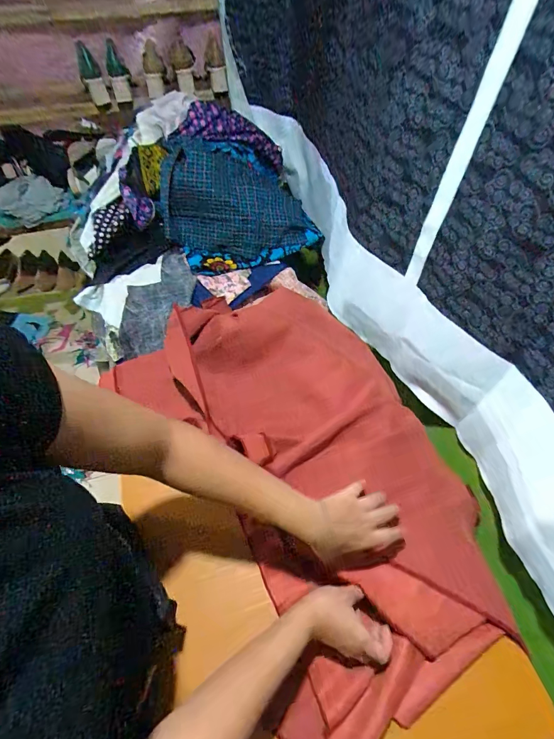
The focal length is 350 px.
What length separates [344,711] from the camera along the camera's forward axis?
422mm

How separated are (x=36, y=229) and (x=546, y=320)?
1.44 meters

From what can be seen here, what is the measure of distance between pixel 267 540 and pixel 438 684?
27.5 centimetres

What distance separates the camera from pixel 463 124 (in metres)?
0.49

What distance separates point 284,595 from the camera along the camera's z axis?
1.640 feet

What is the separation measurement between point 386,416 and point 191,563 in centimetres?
38.1

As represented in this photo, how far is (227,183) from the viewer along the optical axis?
0.91m

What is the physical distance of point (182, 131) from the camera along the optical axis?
0.94 m

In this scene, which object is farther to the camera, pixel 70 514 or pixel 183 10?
pixel 183 10

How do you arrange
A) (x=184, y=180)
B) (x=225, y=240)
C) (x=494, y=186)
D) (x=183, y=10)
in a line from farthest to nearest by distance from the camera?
1. (x=183, y=10)
2. (x=225, y=240)
3. (x=184, y=180)
4. (x=494, y=186)

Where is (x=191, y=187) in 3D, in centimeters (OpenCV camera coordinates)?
(-21.8, -46.2, 90.3)

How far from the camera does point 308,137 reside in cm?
117.2

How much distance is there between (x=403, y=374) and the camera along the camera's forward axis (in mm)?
832

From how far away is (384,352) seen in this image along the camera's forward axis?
0.86 metres

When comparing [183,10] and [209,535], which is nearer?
[209,535]

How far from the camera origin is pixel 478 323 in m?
0.57

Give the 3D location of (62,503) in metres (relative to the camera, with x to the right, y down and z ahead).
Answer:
(-0.245, 0.153, 0.404)

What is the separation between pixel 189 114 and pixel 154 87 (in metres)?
0.38

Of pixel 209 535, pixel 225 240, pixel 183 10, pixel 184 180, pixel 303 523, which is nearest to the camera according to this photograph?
pixel 303 523

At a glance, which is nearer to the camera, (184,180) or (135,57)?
(184,180)

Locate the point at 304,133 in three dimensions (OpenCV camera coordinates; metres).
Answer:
(0.092, -0.772, 1.163)

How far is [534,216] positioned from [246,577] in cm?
61.7

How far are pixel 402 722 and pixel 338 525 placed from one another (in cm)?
25.1
